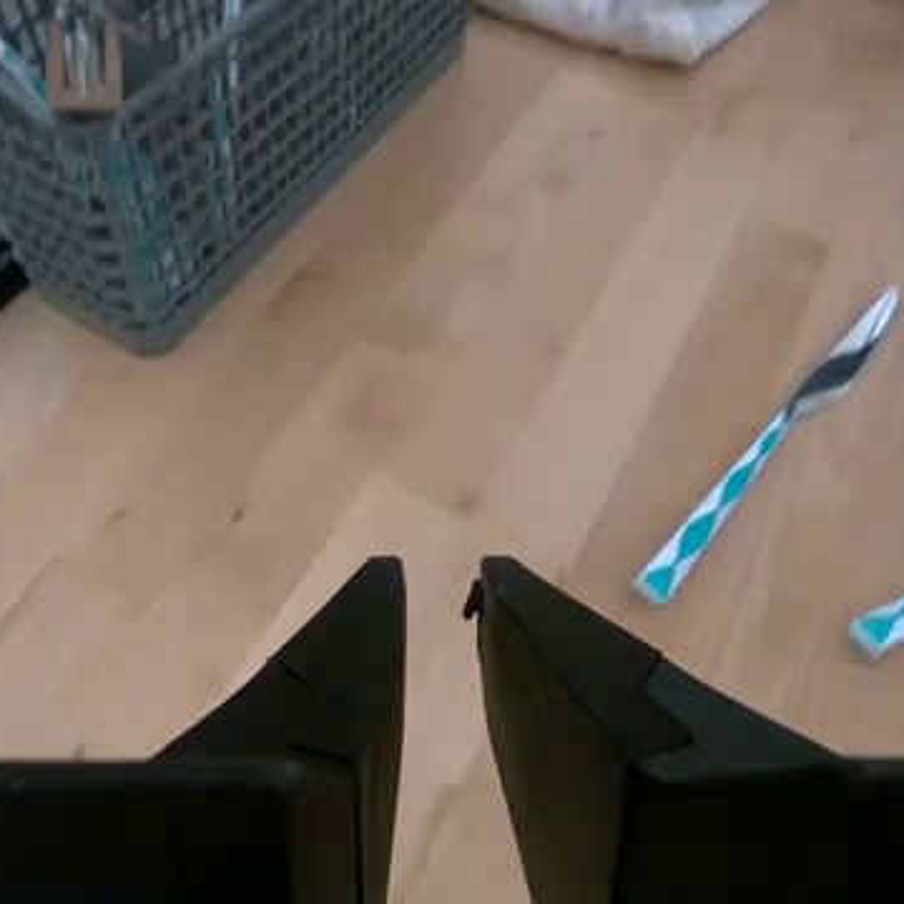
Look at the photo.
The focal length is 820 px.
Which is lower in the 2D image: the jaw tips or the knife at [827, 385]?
The jaw tips are lower in the 2D image.
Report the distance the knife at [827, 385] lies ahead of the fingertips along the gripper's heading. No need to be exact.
Looks like 11 inches.
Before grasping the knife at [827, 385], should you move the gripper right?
yep
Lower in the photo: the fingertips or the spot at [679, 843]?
In the photo, the spot at [679, 843] appears lower than the fingertips.
